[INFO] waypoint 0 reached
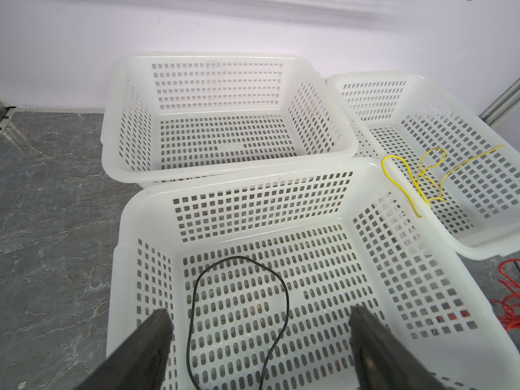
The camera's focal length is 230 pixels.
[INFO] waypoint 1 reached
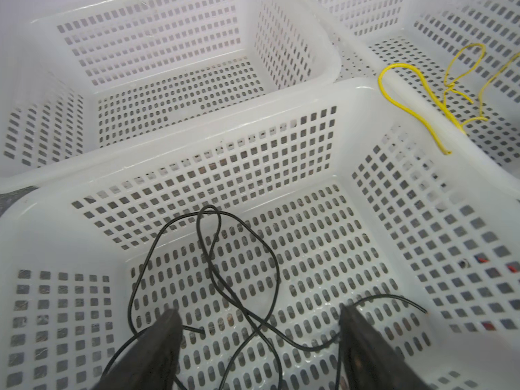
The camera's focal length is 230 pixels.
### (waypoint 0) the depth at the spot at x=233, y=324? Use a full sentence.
The distance between the lens and the spot at x=233, y=324 is 11 inches.

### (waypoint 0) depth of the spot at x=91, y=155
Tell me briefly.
The spot at x=91, y=155 sits 15 inches from the camera.

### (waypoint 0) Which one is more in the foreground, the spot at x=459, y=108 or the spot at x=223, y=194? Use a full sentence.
Between the spot at x=459, y=108 and the spot at x=223, y=194, the one closer to the camera is the spot at x=223, y=194.

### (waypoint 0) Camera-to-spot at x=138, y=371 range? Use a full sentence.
In camera coordinates, the spot at x=138, y=371 has a depth of 3 inches.

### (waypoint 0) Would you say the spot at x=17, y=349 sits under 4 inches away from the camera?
no

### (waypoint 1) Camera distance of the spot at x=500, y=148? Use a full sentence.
Looking through the camera, the spot at x=500, y=148 is about 12 inches away.

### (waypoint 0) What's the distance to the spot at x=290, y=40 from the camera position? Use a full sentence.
In camera coordinates, the spot at x=290, y=40 has a depth of 17 inches.

